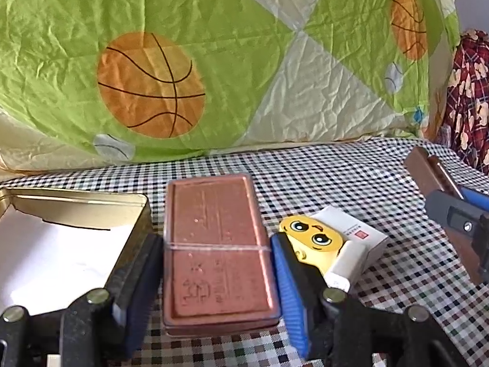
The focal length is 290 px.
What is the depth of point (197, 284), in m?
0.100
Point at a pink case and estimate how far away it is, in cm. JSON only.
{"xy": [217, 250], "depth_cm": 11.0}
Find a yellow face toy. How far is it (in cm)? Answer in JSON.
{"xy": [312, 243], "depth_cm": 22.6}
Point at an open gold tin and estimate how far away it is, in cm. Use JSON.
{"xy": [81, 196], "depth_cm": 27.8}
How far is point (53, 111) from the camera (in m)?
0.375
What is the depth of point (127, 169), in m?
0.447
